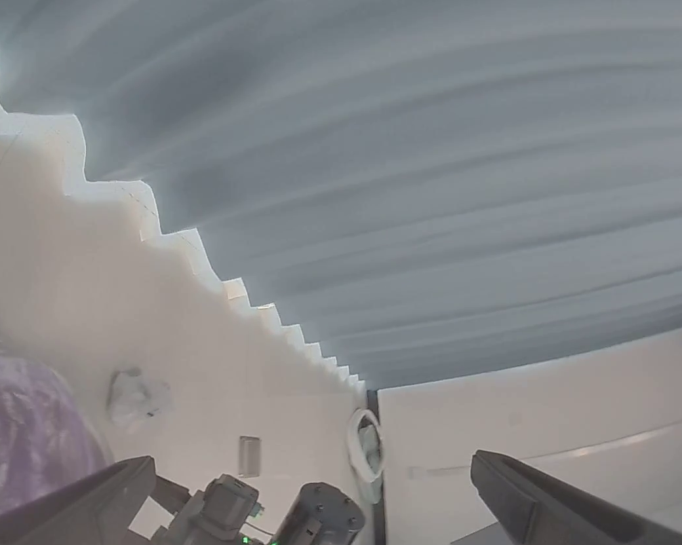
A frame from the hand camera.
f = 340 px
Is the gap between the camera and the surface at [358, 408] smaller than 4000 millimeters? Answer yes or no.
yes

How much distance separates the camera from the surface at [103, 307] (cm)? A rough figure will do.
roughly 56 centimeters

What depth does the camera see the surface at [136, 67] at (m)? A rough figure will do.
roughly 0.41 meters

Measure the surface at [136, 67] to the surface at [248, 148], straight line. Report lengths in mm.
roughly 242 millimeters

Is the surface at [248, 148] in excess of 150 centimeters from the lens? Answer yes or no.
no

